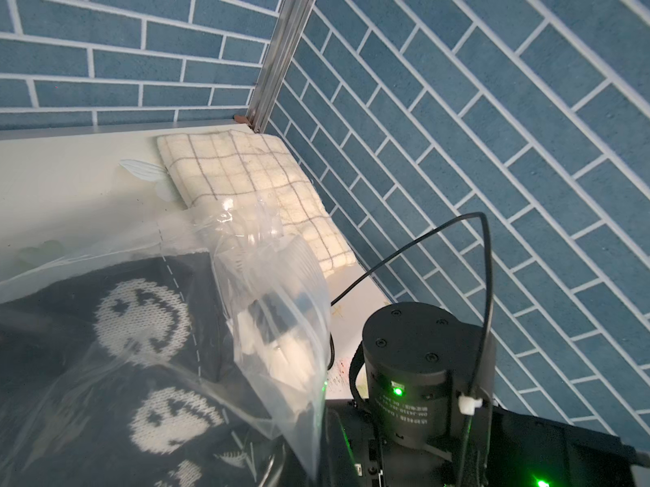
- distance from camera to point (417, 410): 14.6 cm
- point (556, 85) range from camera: 33.6 cm
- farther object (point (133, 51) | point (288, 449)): point (133, 51)
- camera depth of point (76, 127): 38.3 cm
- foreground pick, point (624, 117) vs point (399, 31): point (624, 117)
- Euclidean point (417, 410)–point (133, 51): 49.2 cm
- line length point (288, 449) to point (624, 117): 44.8 cm
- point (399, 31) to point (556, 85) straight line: 20.9 cm
